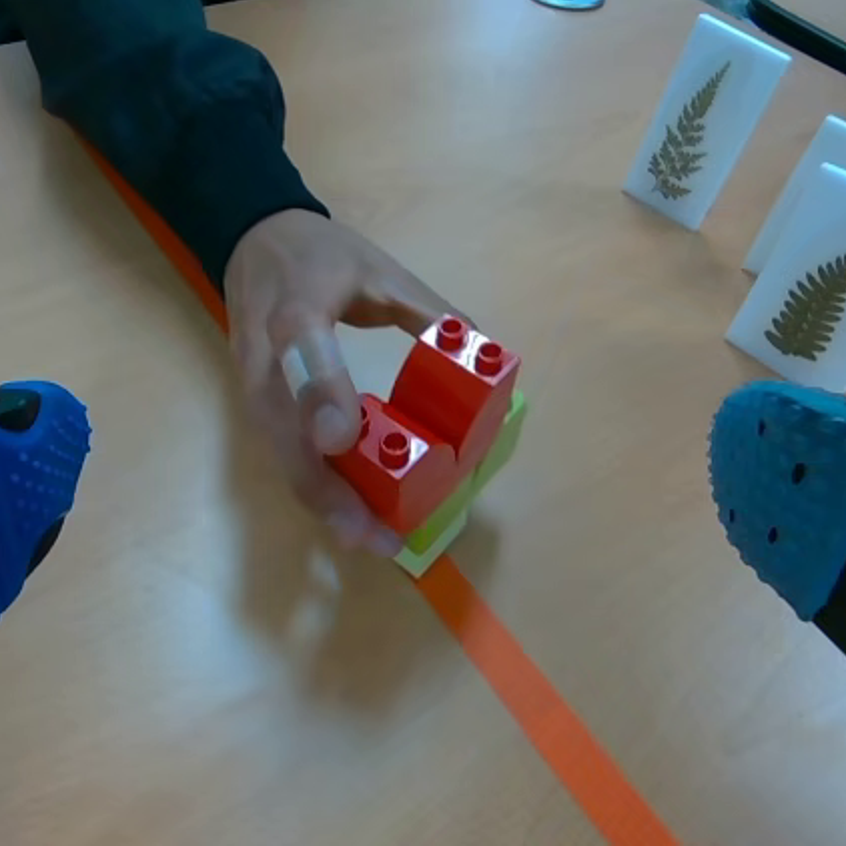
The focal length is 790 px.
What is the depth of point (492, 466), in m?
0.312
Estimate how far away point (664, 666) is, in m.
0.301
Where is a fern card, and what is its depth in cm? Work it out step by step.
Position in the image: (728, 73)
Endpoints: (657, 208), (747, 34)
Apparent size = √((747 - 657)² + (208 - 34)²) = 196 px
Actual size ≈ 11.1 cm
Depth = focal length × actual size / apparent size = 790 × 11.1 / 196 = 44.7 cm
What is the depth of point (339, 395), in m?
0.240
